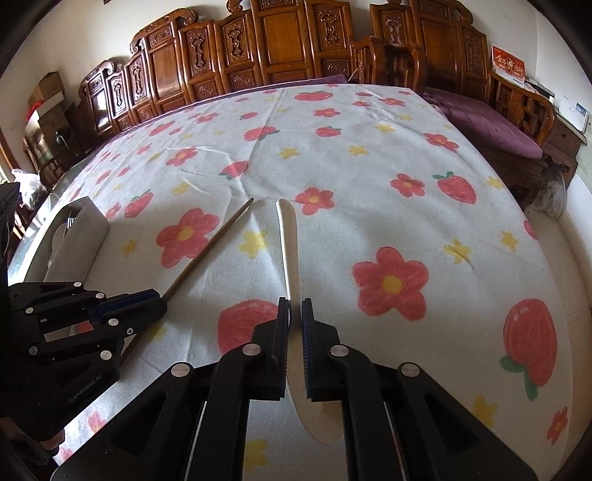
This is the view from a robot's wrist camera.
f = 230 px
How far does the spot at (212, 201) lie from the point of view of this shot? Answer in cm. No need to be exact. Approximately 22 cm.
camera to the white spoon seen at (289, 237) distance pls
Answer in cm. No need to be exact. Roughly 13 cm from the viewpoint.
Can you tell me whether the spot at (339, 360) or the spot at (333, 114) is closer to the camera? The spot at (339, 360), by the look of it.
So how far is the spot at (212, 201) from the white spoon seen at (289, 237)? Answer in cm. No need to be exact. Around 12 cm, point to point.
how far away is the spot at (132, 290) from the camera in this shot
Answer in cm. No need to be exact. 16 cm from the camera.
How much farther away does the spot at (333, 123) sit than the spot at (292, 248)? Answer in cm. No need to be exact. The spot at (333, 123) is farther by 16 cm.
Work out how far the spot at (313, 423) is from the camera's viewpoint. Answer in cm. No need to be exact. I'd estimate 10 cm.
